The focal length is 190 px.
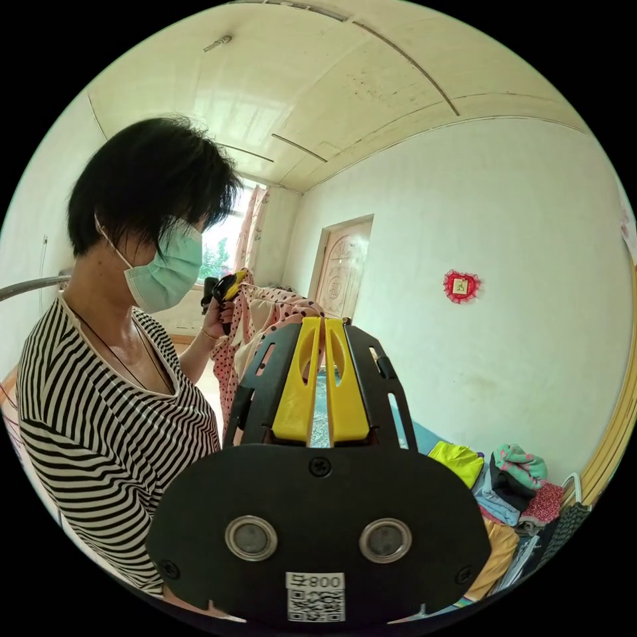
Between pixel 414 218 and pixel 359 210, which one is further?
pixel 359 210

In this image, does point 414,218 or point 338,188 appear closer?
point 414,218

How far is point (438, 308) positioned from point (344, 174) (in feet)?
8.461

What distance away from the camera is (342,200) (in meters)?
2.429

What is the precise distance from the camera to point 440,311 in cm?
133.0

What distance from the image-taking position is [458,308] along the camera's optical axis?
1.203 metres

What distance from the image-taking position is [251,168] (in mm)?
2640

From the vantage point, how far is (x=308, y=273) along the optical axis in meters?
3.086

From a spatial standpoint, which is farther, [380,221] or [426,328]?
[380,221]

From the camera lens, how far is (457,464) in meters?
0.720

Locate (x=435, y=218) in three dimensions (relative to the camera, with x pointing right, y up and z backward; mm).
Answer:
(1022, 947, -1318)

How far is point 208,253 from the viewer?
126.71 inches

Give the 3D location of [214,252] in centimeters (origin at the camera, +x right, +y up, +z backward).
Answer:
(-217.8, 147.7, -327.4)

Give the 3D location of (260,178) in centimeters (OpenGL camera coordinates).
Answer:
(-124.2, 297.7, -299.8)

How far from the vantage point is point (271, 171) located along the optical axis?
2.720 metres

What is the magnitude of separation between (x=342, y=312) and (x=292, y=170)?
270.9 centimetres

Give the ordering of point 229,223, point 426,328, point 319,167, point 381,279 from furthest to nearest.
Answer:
point 229,223 > point 319,167 > point 381,279 > point 426,328

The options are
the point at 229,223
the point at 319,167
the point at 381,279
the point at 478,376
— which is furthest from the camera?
the point at 229,223

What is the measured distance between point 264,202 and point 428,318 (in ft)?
11.811

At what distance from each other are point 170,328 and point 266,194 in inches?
132.61

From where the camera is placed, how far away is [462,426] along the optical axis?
104.6cm

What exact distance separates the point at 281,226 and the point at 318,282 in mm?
1679

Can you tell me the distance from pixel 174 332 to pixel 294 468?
14.411 ft
